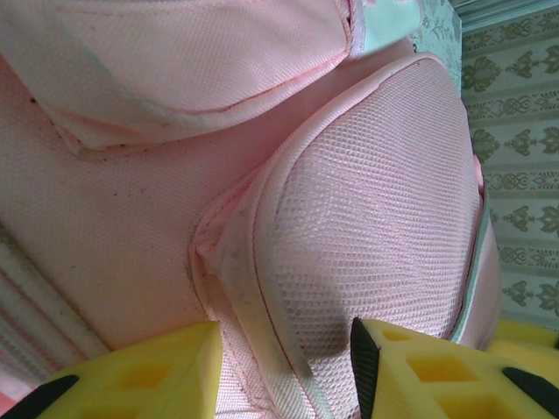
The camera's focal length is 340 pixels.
- Distance (the surface at column 447, row 267, the surface at column 83, row 211) (millimeters): 139
- the surface at column 392, row 82/the surface at column 62, row 208 closer to camera: surface at column 62, row 208
- the surface at column 447, row 267 depth estimate (millimeters): 148
- camera depth of the surface at column 83, row 211 (millimeters): 76
- camera depth of the surface at column 322, row 346 (millimeters): 94
